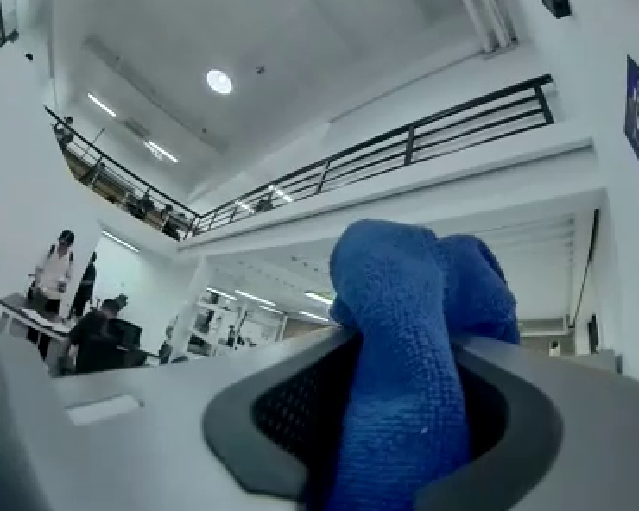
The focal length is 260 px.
Is the point at column 308, row 80 nearer to the point the photo was taken from than the point at column 311, row 189? Yes or no?
=> No.
What depth does the camera see the point at column 586, row 275 at?
=> 6.2 ft.
Calculate the distance from the point at column 532, row 192 to the point at column 311, row 189.
=> 9.1 ft.
Estimate the camera's range to the point at column 541, row 133.
=> 3.5 ft.
hey which is further back, the point at column 532, row 192 or the point at column 297, row 180
=> The point at column 297, row 180.
Estimate, in the real 3D scene, the distance from the point at column 567, row 173 to the point at column 541, row 133.
=> 1.0 ft.
